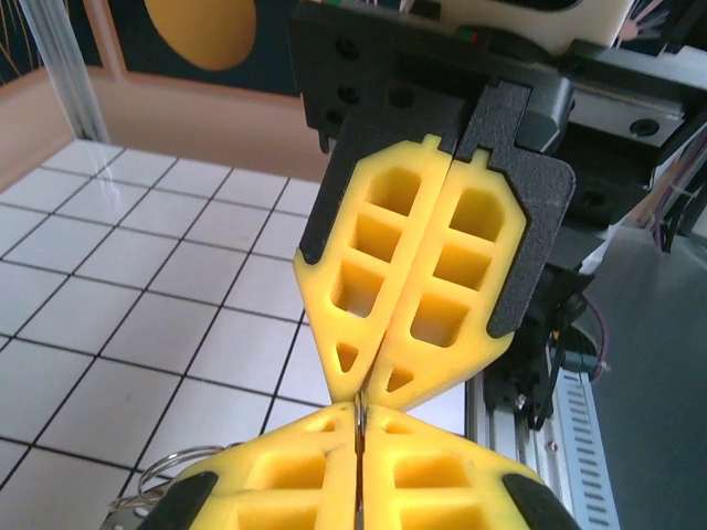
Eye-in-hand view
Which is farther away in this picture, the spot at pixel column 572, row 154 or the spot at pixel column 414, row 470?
the spot at pixel column 572, row 154
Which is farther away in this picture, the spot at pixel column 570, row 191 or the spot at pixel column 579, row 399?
the spot at pixel column 579, row 399
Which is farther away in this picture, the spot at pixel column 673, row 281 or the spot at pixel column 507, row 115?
the spot at pixel column 673, row 281
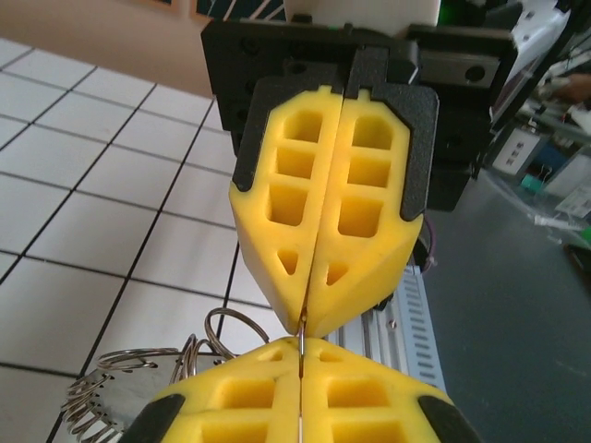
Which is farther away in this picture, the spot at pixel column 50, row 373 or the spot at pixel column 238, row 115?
the spot at pixel column 50, row 373
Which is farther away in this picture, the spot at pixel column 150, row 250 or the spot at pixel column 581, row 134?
the spot at pixel column 581, row 134
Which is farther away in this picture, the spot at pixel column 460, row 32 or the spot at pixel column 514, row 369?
the spot at pixel column 514, row 369
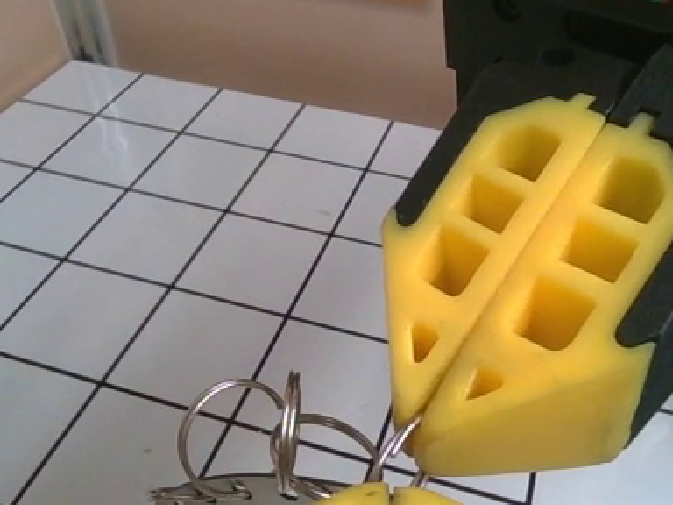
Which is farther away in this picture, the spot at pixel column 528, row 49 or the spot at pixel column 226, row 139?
the spot at pixel column 226, row 139
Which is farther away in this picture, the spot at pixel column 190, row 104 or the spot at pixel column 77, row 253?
the spot at pixel column 190, row 104
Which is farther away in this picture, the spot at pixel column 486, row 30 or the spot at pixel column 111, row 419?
the spot at pixel column 111, row 419
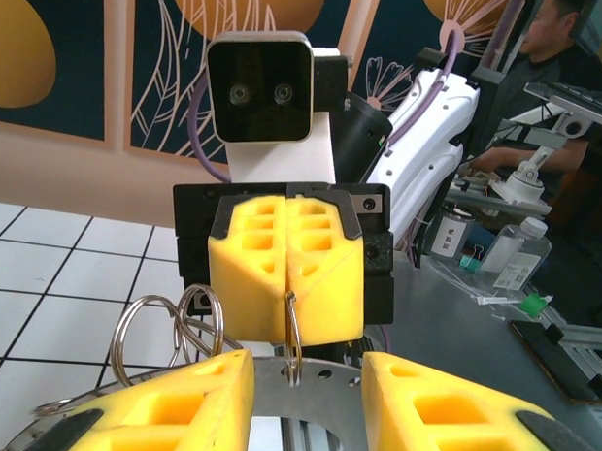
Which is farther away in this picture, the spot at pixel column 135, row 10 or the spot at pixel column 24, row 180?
the spot at pixel column 24, row 180
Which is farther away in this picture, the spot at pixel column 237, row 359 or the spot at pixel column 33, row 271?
the spot at pixel column 33, row 271
